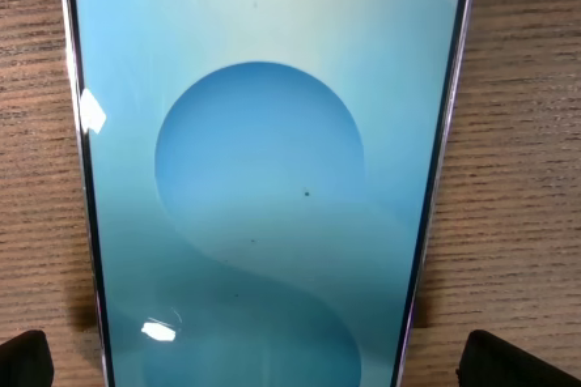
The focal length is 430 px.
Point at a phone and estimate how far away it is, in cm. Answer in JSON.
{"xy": [263, 76], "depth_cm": 7.9}
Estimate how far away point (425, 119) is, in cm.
8.2
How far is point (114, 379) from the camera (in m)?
0.104
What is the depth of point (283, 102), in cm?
8.1
